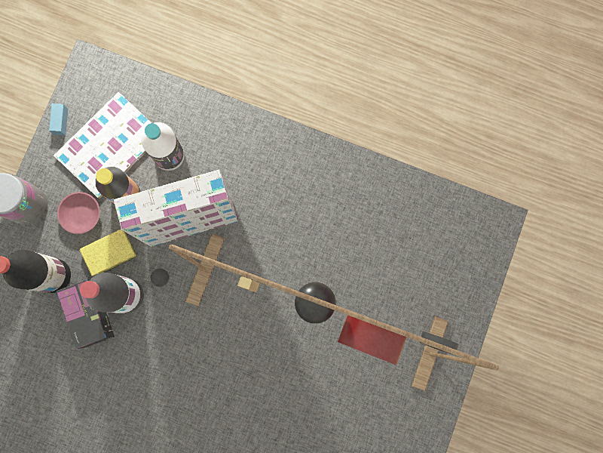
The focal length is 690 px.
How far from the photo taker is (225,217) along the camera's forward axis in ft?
4.718

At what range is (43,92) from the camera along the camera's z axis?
89.40 inches

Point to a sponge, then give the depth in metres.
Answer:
[108, 252], 1.499 metres

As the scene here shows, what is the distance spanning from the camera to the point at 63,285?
148.7 centimetres

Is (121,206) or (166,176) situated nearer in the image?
(121,206)

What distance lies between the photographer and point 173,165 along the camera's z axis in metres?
1.523

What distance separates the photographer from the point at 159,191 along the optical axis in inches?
49.49

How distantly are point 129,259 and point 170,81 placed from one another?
41.7 centimetres

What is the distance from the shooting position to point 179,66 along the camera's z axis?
7.533ft

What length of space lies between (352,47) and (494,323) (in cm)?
102.4

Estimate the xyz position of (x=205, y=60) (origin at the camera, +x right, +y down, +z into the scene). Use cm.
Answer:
(-32.1, -55.5, 230.2)

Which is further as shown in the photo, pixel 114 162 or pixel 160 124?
pixel 114 162

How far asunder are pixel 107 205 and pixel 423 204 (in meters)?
0.711

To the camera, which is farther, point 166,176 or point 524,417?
point 524,417

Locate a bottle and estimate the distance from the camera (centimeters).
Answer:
[162, 146], 139.4 centimeters

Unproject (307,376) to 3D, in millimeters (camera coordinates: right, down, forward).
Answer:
(12, 326, 1500)

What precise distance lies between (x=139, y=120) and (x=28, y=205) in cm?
30.7

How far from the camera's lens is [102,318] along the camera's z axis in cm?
145.7

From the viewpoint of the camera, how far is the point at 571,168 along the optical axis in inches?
90.06
